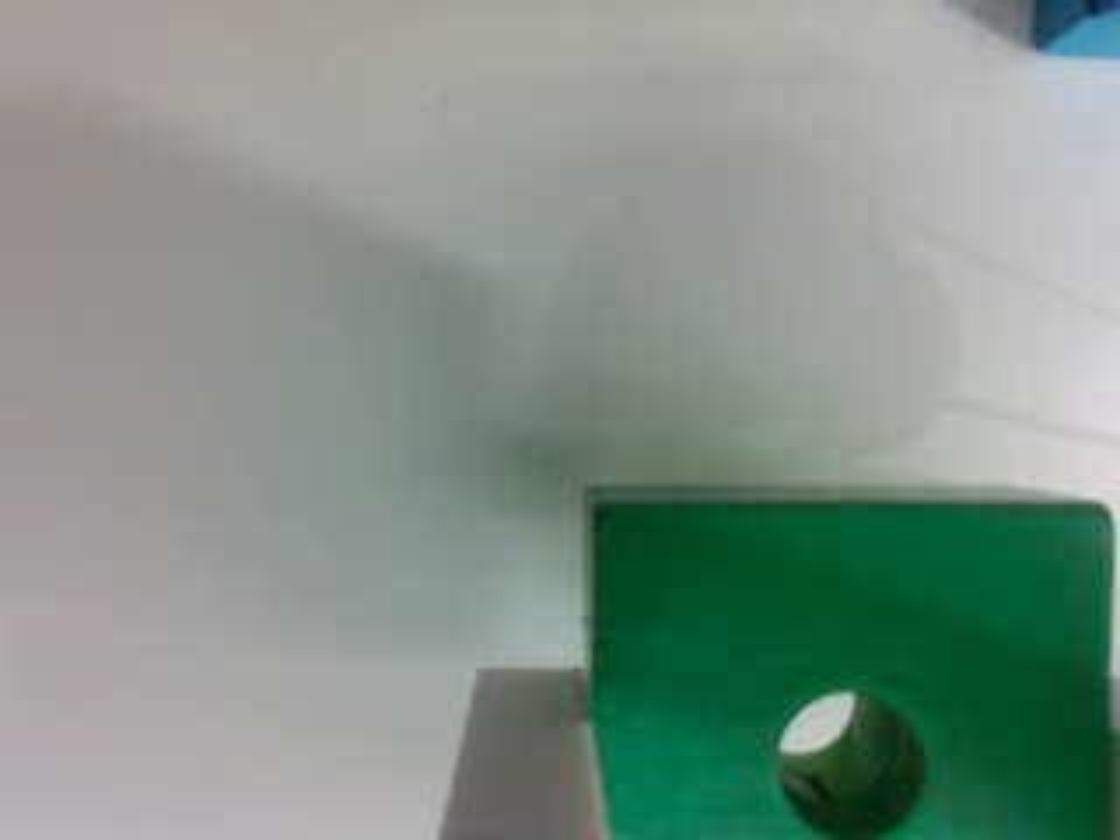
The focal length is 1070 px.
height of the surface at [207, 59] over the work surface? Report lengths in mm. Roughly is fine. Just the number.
0
